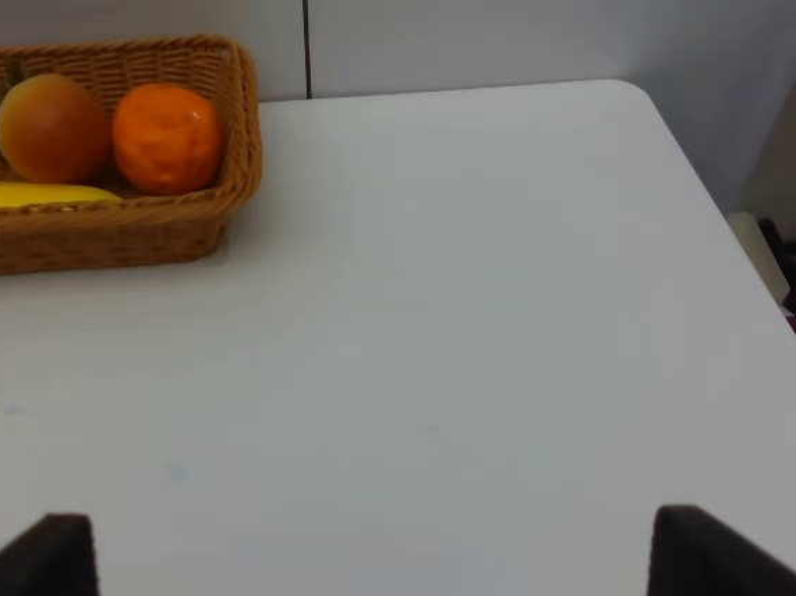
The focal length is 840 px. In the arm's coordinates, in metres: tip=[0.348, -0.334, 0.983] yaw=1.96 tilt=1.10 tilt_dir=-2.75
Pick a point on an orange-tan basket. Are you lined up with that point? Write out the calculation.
Orange-tan basket: pixel (115, 237)
Where the gripper would land if lowered straight down: below the picture
Gap right in the picture: about -0.138 m
Gap up in the picture: about 0.301 m
Picture right, in the arm's axes = (cos(yaw), sin(yaw)) = (cos(1.96), sin(1.96)) = (-0.379, 0.925)
Picture up, in the arm's axes = (-sin(yaw), cos(yaw)) = (-0.925, -0.379)
Move = gap right * picture right + gap up * picture up = -0.138 * (-0.379, 0.925) + 0.301 * (-0.925, -0.379) = (-0.226, -0.242) m
New position = tip + move = (0.348, -0.334) + (-0.226, -0.242) = (0.122, -0.576) m
Length of the move = sqrt((-0.226)^2 + (-0.242)^2) = 0.331 m
Lined up (within 0.02 m)? 0.331 >= 0.02, so no
